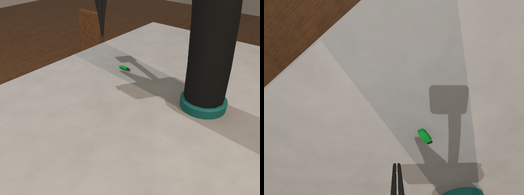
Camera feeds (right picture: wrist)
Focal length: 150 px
Check whether point x=496, y=9 lies at a greater depth than point x=436, y=135. Yes or no?
no

Not the pixel distance, the real one: how far is point x=436, y=135 from the plug @ x=424, y=136? A rough figure will do.
about 2 centimeters

Let me check the distance from point x=367, y=103 to point x=448, y=0. A rough figure will do.
about 13 centimeters

Depth estimate for point x=410, y=39, please. A rough figure will do.
about 13 centimeters

I want to know how far the plug @ x=424, y=136 is from the camera. A rough figure will do.
about 20 centimeters

What distance separates point x=496, y=9 from point x=506, y=40? A rough figure will do.
about 3 centimeters

